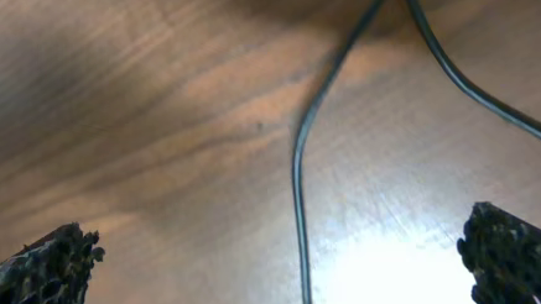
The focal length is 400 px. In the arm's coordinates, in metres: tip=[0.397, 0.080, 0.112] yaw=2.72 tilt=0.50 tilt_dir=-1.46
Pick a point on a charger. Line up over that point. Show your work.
Charger: at (297, 153)
Where the gripper would land: (326, 174)
Gap right in the picture ~ -0.014 m
Gap up in the picture ~ 0.010 m
Picture right, in the arm's axes = (cos(yaw), sin(yaw)) = (cos(2.72), sin(2.72)) = (-0.912, 0.409)
Picture up, in the arm's axes = (-sin(yaw), cos(yaw)) = (-0.409, -0.912)
Move = gap right * picture right + gap up * picture up = -0.014 * (-0.912, 0.409) + 0.010 * (-0.409, -0.912) = (0.009, -0.015) m
Goal = tip + move = (0.397, 0.080) + (0.009, -0.015) = (0.406, 0.065) m
Length of the move = sqrt(0.009**2 + (-0.015)**2) = 0.017 m
Already lined up (within 0.02 m)? 0.017 < 0.02, so yes
